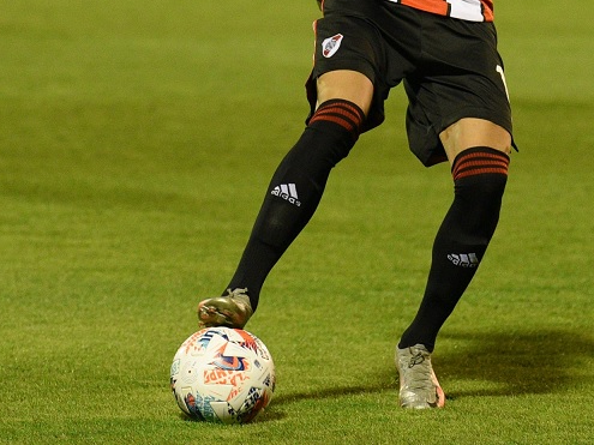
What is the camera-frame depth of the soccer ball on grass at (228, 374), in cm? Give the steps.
Edge pixels: (170, 374), (275, 374)
Real size parallel to the image plane ≈ 25.5 cm
Apparent size = 275 - 170 = 105 px
Focal length ≈ 3970 px
Depth = focal length * real size / apparent size = 3970 * 25.5 / 105 = 964.1 cm
